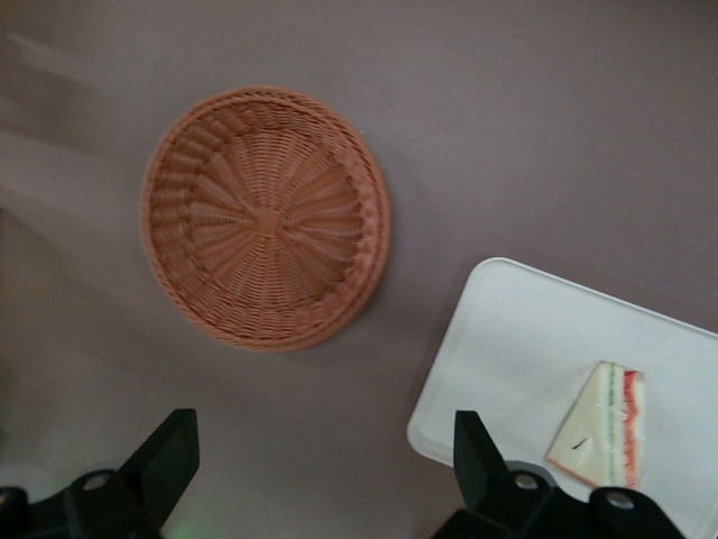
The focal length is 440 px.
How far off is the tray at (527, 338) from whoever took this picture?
About 50.9 cm.

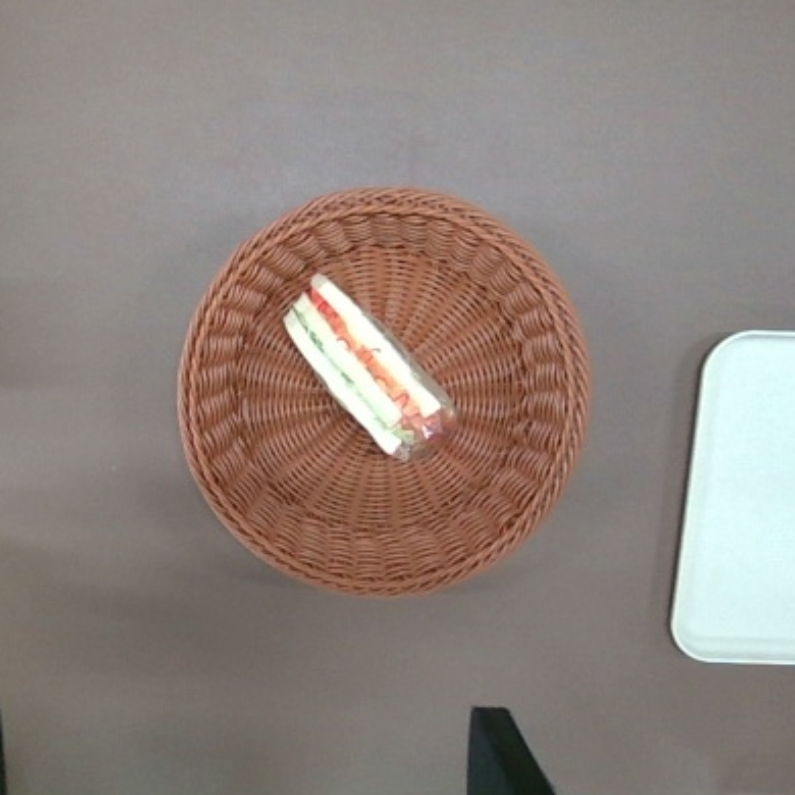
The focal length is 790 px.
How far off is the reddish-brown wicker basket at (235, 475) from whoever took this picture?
About 60.5 cm.

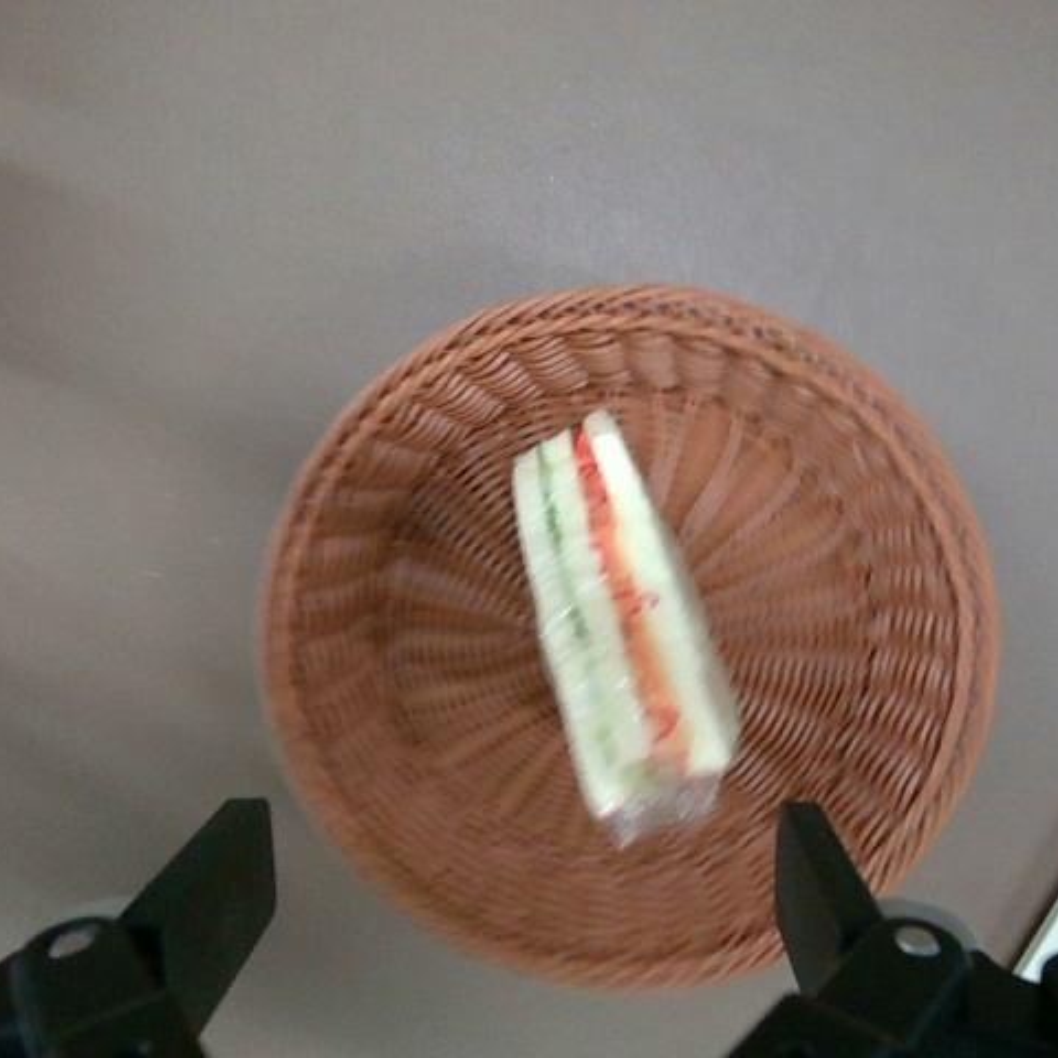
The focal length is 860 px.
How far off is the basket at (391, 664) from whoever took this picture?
About 38.7 cm.

